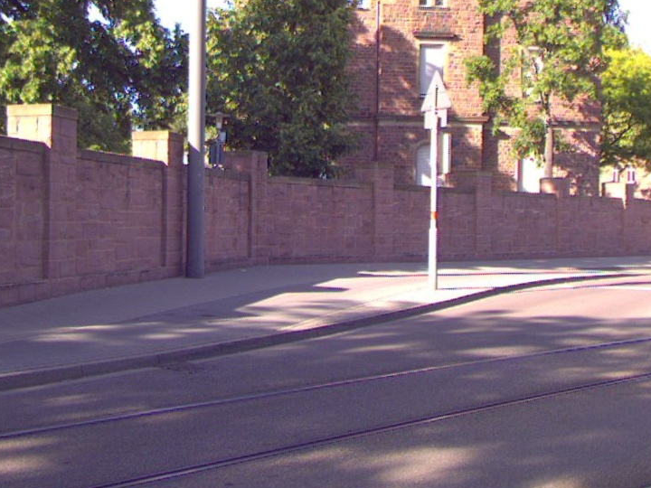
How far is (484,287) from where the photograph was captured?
18.4 meters

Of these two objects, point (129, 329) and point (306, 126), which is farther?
point (306, 126)

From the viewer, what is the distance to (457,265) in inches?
880

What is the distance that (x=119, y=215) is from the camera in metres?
15.0

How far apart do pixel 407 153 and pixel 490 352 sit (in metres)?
34.4

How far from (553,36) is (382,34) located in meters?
8.83

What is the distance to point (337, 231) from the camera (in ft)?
78.2

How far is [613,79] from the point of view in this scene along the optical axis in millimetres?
68461

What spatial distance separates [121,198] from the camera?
14.9m

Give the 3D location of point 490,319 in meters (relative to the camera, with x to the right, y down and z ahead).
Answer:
(2.24, 1.01, 12.88)

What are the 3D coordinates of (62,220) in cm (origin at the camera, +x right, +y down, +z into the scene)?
(-392, -33, 1289)

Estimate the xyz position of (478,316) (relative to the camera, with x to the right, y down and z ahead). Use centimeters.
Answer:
(214, 100, 1321)

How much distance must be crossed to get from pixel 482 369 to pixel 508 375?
388 millimetres

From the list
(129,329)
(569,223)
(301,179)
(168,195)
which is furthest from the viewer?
(569,223)

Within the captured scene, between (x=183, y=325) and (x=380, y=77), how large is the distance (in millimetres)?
34946

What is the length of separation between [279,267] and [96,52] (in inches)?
727

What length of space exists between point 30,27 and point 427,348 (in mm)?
24953

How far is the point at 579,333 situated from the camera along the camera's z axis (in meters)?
11.8

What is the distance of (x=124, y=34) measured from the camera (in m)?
35.8

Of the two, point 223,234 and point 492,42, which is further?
point 492,42

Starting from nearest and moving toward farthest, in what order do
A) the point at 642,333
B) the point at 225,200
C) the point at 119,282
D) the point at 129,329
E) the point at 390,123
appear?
the point at 129,329 < the point at 642,333 < the point at 119,282 < the point at 225,200 < the point at 390,123

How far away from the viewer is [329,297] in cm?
1393

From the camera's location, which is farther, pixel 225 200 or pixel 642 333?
pixel 225 200
